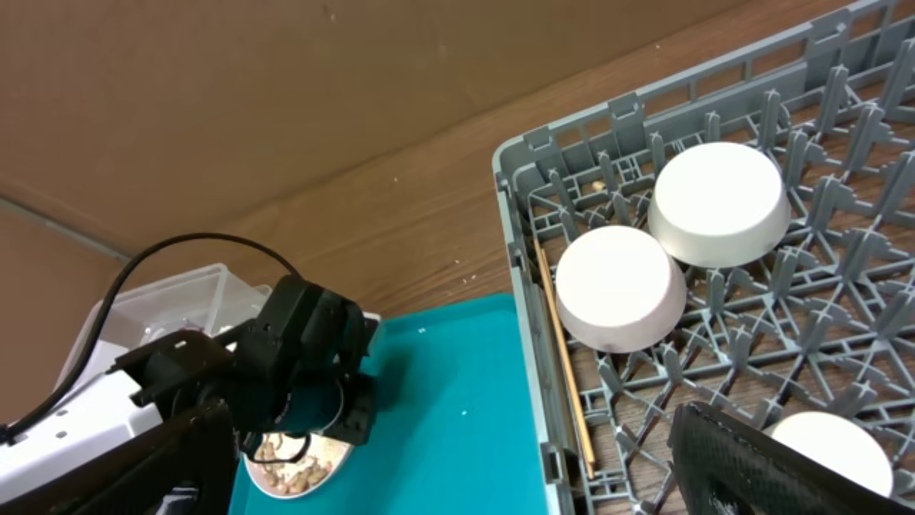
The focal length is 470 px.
The sideways and vertical offset from the gripper's axis to the teal tray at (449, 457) is 0.2 inches left and 12.7 inches down.
The distance from the fingertips to the chopstick is 17.5 inches.
Centering the tool tip on the white bowl at (719, 212) calls for a sideways translation of 8.8 inches right.
Looking through the camera, the white bowl at (719, 212) is about 15.4 inches away.
Ignoring sideways offset, the teal tray is ahead of the fingertips along the gripper's pointing direction by 11.1 inches.
